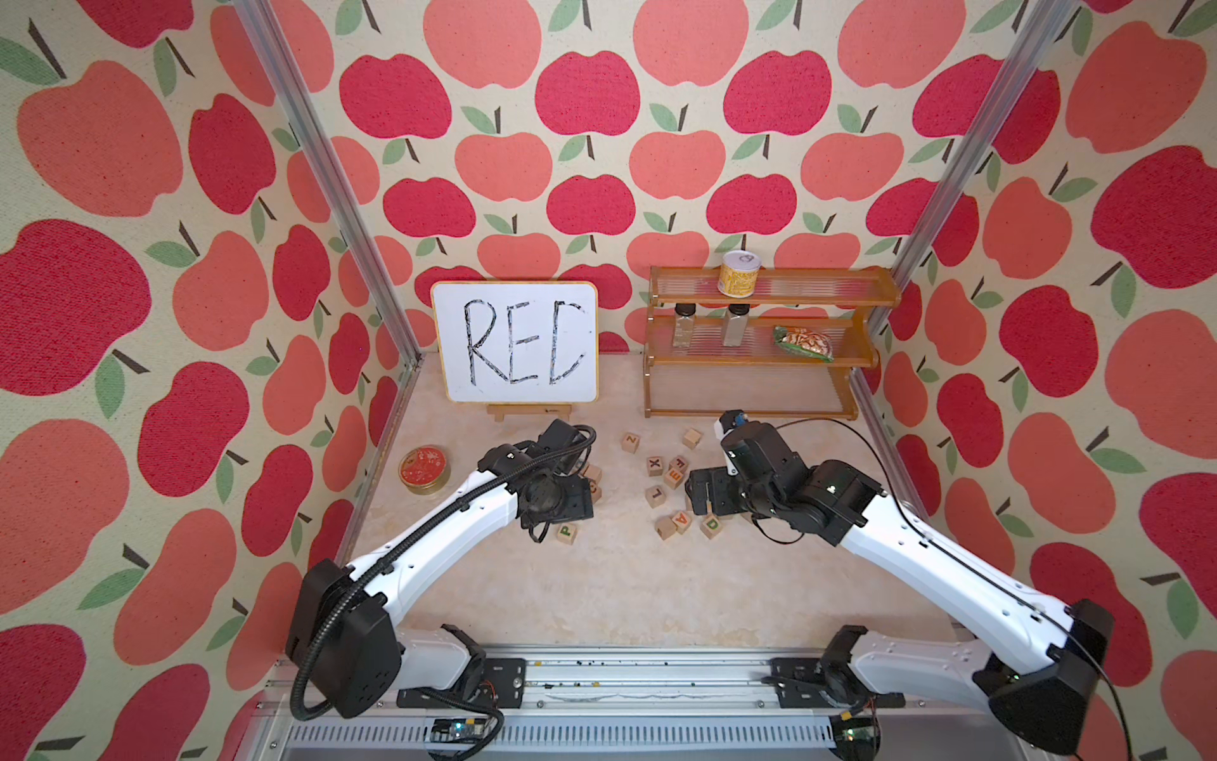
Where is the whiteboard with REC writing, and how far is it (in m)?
(504, 342), 1.005 m
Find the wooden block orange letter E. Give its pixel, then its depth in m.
(674, 477), 0.964 m
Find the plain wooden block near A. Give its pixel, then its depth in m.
(665, 527), 0.909 m
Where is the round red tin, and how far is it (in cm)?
(424, 467), 96.8 cm
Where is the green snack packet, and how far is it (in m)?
(809, 343), 0.964 m
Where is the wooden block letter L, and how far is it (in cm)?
(655, 495), 94.1 cm
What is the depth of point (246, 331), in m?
0.703
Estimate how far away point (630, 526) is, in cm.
92.8
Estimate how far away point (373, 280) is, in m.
1.053
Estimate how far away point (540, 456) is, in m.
0.632
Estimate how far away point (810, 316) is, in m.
1.160
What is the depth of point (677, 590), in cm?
85.0
